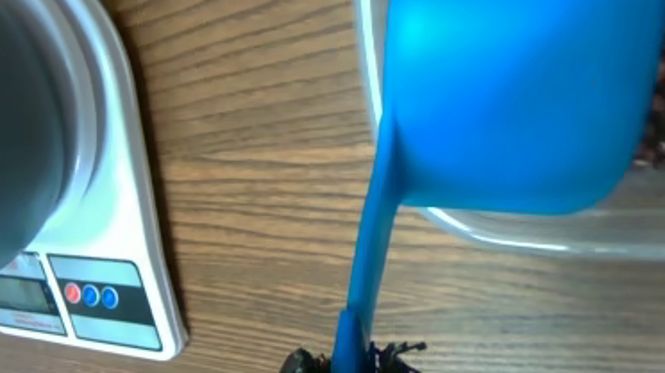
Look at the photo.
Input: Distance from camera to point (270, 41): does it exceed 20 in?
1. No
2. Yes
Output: 1.
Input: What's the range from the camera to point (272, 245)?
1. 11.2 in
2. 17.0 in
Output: 1.
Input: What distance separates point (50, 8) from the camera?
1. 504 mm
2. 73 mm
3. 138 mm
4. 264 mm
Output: 4.
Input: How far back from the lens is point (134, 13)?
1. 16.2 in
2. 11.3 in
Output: 2.
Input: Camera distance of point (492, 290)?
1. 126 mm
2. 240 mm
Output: 2.
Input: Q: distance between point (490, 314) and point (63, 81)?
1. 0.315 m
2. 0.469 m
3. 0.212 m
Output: 3.
